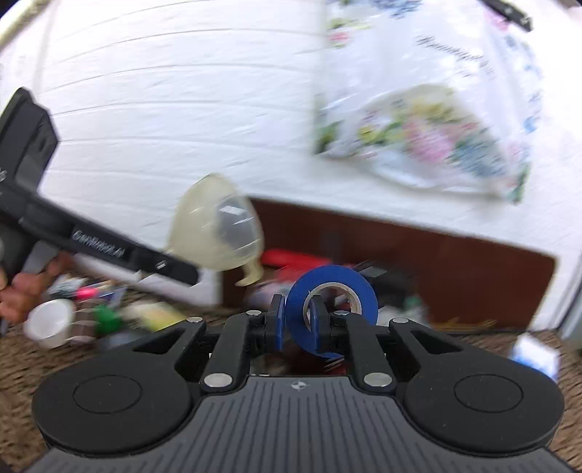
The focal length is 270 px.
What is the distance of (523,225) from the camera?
0.49 meters

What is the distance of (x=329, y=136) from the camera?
1.370 feet

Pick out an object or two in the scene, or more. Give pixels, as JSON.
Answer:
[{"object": "funnel", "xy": [215, 233]}, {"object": "white cup", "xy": [49, 322]}]

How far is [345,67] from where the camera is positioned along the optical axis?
37.7cm

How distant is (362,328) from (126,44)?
0.69m

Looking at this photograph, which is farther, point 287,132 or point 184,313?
point 184,313

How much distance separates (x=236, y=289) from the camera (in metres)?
0.57

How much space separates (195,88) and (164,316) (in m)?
0.44

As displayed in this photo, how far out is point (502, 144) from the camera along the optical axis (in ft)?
1.20

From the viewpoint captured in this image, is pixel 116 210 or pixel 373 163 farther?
pixel 116 210

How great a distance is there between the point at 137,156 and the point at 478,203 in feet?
2.42

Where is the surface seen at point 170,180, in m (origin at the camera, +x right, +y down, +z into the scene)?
(-0.263, -0.116, 0.508)

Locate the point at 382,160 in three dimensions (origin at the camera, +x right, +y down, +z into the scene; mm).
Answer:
(148, -135, 453)

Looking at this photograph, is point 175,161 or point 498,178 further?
point 175,161

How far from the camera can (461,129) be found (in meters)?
0.37

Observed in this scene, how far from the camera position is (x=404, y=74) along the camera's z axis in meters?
0.35

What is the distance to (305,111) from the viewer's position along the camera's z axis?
1.476 ft

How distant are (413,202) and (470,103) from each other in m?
0.22
